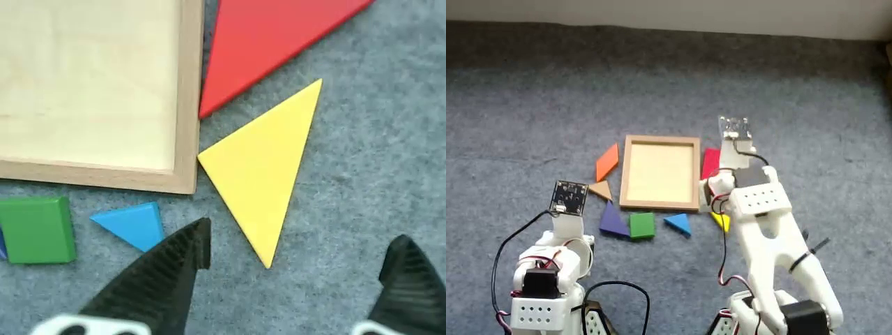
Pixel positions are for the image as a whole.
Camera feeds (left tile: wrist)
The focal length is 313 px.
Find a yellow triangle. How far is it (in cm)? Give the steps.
Pixel: (261, 167)
Endpoints: (206, 148), (297, 174)
Apparent size = √((297 - 206)² + (174 - 148)²) = 95 px
True size ≈ 4.5 cm
Depth = focal length · true size / apparent size = 313 · 4.5 / 95 = 14.8 cm
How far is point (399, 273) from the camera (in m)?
0.090
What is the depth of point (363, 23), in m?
0.145
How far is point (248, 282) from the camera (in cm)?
17.2
